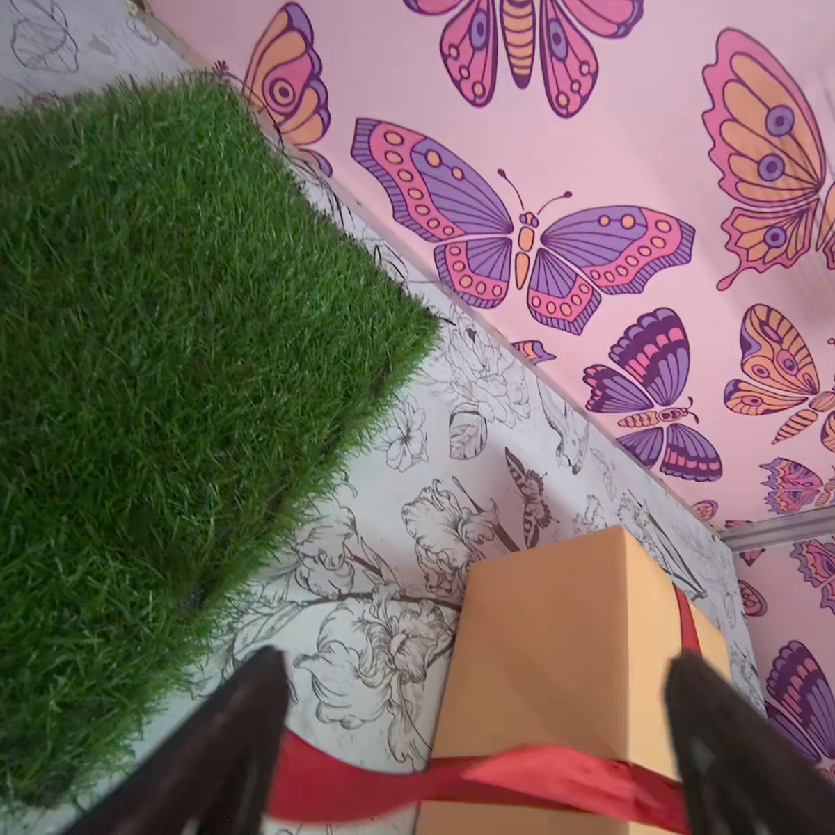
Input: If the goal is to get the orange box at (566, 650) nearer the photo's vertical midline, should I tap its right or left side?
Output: right
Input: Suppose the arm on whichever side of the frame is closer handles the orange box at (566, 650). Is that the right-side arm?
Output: yes
